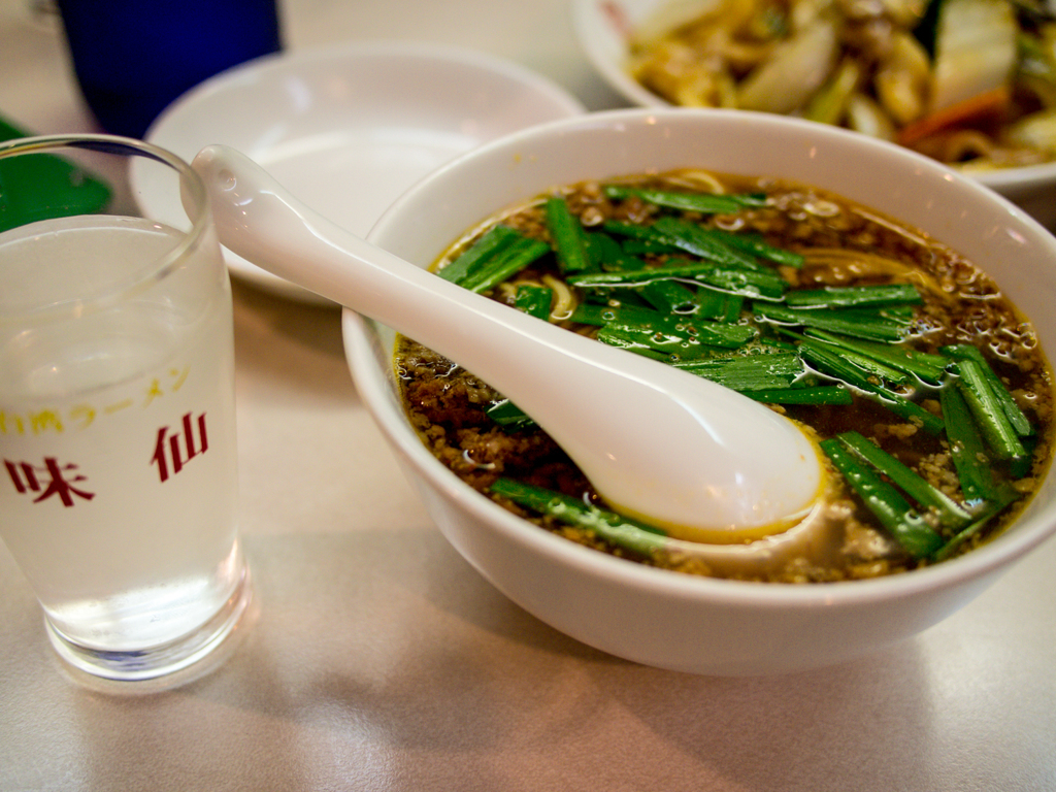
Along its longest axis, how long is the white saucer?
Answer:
Approx. 140 mm
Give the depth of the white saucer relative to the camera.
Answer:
Approx. 377 mm
